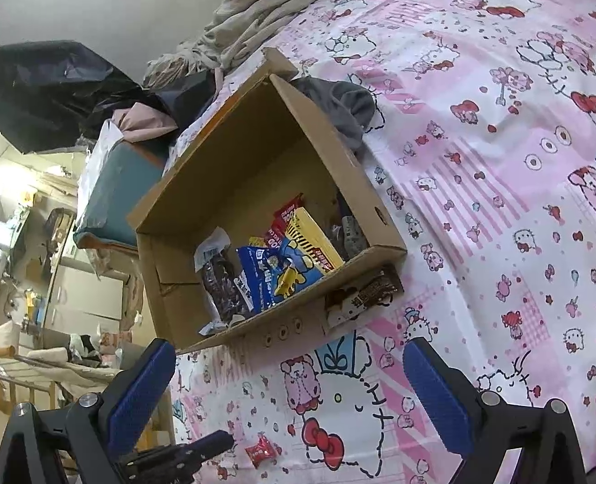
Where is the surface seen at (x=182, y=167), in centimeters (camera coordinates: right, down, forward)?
(-12.7, -8.4, 28.6)

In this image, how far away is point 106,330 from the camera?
202.3 centimetres

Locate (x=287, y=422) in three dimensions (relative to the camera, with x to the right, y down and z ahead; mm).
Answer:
(-10, 189, 250)

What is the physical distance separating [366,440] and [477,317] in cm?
13.8

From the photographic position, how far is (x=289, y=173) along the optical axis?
32.5 cm

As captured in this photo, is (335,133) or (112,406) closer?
(112,406)

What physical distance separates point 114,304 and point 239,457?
276.3 cm

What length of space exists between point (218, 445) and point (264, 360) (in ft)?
0.39

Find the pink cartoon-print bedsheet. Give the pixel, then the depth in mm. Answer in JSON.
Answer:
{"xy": [504, 186], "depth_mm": 177}

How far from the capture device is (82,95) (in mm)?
793

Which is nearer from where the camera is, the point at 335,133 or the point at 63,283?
the point at 335,133

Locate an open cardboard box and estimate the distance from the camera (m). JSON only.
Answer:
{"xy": [386, 249], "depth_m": 0.184}

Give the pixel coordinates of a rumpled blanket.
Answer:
[263, 1]

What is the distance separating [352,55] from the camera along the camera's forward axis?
365 millimetres

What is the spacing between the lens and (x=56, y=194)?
7.315 feet

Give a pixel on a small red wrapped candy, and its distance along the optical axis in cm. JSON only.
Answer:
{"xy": [260, 450], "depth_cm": 25.1}

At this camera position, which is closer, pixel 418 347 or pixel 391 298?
pixel 418 347

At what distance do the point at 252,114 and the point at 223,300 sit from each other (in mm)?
221

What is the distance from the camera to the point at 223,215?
387mm

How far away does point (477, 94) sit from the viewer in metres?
0.21

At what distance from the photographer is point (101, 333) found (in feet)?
6.31
